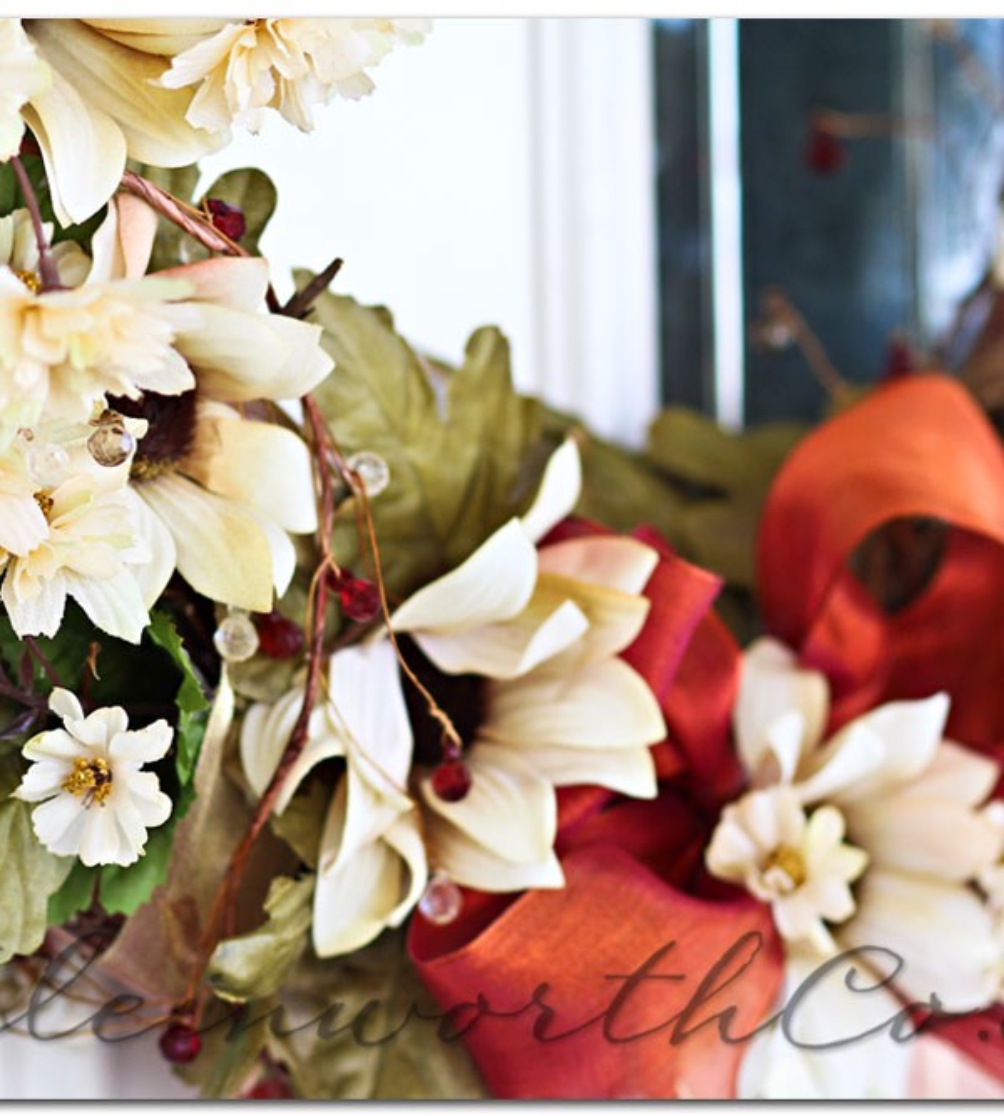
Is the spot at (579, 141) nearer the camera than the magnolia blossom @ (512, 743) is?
No
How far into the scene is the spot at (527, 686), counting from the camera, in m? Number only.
0.518
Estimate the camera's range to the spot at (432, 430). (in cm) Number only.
52.8
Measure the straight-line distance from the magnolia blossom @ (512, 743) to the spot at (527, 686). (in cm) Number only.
1.4
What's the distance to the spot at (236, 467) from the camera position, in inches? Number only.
18.1
